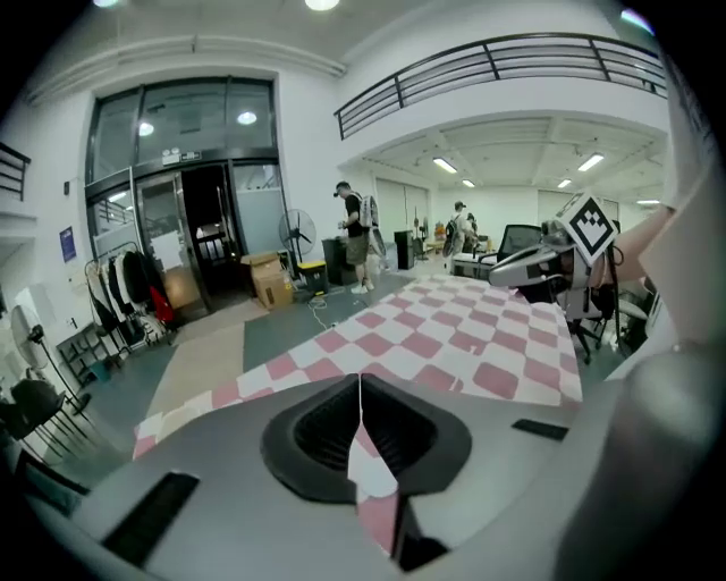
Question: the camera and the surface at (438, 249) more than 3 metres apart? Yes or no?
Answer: yes

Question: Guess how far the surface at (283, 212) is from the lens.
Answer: 3.02 metres

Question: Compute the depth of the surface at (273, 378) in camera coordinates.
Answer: 0.32 metres

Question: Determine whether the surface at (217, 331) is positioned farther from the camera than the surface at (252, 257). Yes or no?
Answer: no

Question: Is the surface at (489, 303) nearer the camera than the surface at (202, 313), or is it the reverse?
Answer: the surface at (489, 303)

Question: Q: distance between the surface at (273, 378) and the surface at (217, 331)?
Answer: 2.40 metres

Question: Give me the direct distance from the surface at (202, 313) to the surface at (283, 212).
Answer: 2.36 metres

